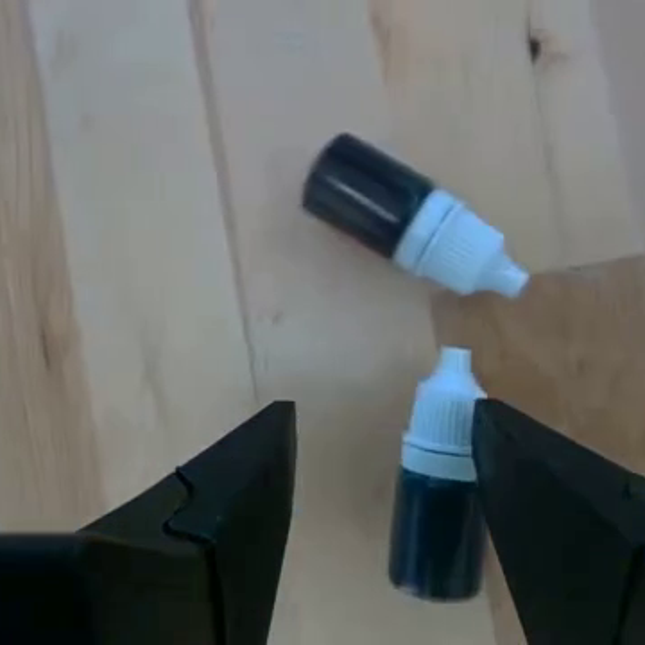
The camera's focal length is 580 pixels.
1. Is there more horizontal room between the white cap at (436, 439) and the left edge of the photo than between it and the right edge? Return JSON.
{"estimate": "yes"}
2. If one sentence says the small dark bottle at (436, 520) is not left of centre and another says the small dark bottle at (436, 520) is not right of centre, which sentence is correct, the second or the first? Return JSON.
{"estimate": "the first"}
